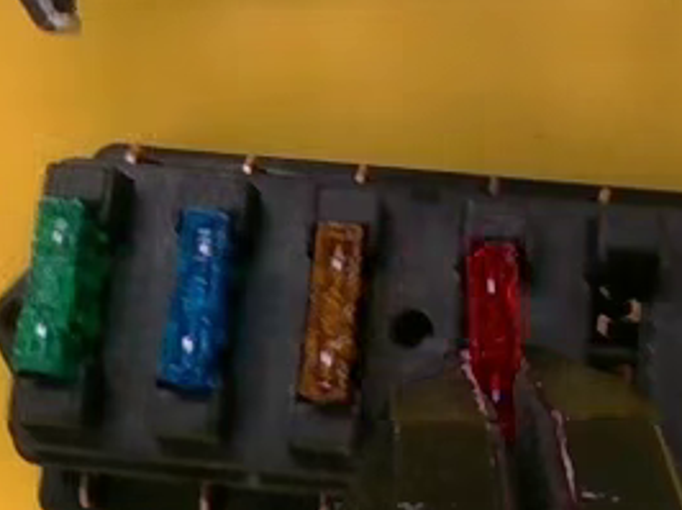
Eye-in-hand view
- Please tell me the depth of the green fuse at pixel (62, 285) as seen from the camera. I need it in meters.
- The camera is 0.116 meters from the green fuse at pixel (62, 285).
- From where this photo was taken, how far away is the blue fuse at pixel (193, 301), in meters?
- The camera is 0.116 meters from the blue fuse at pixel (193, 301).
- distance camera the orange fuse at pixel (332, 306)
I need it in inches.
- Looks like 4.6 inches.
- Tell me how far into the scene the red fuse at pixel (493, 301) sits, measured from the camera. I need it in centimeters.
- 11.2 centimeters from the camera.
